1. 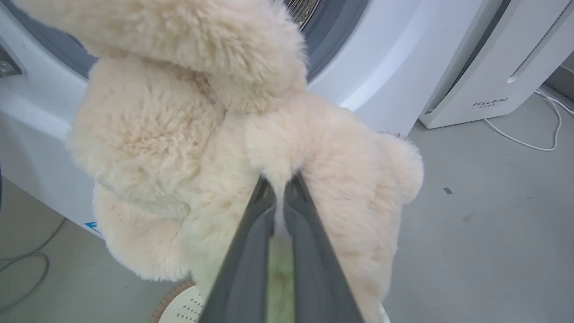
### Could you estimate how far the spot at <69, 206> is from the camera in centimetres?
Approx. 35 cm.

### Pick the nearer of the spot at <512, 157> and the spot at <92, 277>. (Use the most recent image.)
The spot at <92, 277>.

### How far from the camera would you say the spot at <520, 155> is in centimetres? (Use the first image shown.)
Approx. 67 cm.

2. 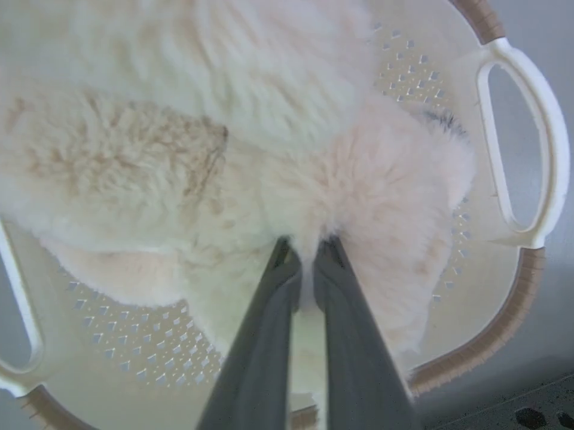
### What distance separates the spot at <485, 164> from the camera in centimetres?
Approx. 17 cm.

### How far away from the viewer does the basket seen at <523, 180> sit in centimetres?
Approx. 30 cm.

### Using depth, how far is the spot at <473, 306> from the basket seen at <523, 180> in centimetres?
Approx. 21 cm.

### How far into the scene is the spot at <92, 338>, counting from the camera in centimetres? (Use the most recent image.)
Approx. 20 cm.

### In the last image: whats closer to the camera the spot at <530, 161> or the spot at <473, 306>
The spot at <473, 306>.

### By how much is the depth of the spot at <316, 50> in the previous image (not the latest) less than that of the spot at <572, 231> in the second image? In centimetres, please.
4 cm.

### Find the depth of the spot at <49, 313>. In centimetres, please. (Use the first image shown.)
Approx. 40 cm.

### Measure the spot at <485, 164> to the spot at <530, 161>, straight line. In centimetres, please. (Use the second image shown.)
Approx. 19 cm.

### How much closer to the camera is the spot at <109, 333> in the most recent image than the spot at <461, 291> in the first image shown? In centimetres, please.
23 cm.

